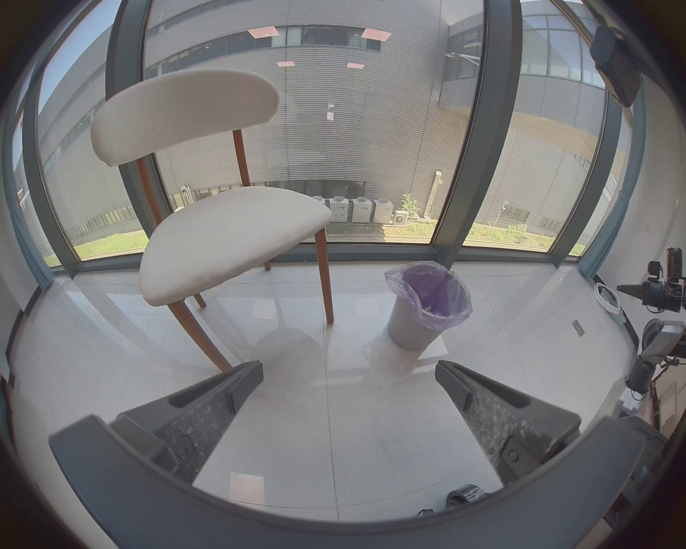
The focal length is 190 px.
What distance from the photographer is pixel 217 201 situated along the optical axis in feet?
1.329

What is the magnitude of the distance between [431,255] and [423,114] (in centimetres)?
69.4

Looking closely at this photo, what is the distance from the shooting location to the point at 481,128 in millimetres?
523

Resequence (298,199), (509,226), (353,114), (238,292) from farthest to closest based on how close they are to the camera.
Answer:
(509,226) → (238,292) → (353,114) → (298,199)

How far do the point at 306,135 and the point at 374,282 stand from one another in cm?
68.8

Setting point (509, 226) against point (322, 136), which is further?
point (509, 226)

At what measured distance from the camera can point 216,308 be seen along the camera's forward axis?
0.670 meters

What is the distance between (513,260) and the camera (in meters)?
1.074

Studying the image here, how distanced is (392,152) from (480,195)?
0.424 meters

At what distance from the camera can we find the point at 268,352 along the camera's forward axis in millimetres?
569

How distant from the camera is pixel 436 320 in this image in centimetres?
41.9

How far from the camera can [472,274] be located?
93.6cm

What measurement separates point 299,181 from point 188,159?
53.4 centimetres

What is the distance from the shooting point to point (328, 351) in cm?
59.4

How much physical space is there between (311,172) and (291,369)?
764mm

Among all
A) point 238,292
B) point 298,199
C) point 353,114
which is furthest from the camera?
point 238,292

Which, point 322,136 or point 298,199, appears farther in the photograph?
point 322,136

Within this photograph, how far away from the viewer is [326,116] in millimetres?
581

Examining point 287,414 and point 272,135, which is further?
point 272,135

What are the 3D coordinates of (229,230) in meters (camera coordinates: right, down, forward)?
(-0.205, -0.081, 0.301)

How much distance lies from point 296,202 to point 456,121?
81.0cm

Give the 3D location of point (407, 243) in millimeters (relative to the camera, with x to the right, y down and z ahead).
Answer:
(360, -174, 1000)

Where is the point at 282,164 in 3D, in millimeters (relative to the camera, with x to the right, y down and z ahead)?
(-256, -466, 694)
